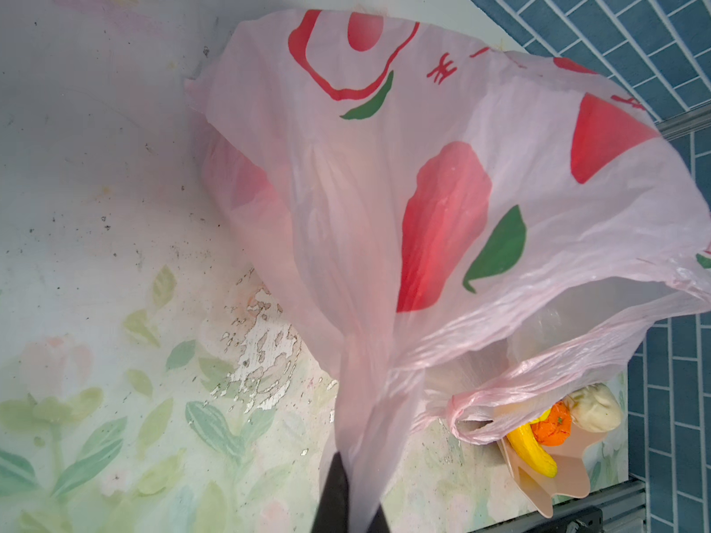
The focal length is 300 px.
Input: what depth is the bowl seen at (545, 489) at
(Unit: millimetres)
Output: 390 mm.
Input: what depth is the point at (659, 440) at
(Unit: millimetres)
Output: 658 mm.
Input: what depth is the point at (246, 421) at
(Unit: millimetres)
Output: 260 mm.
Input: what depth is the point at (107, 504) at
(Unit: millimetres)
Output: 204 mm.
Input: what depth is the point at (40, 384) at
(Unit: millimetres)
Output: 197 mm.
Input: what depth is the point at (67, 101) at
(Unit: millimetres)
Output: 227 mm.
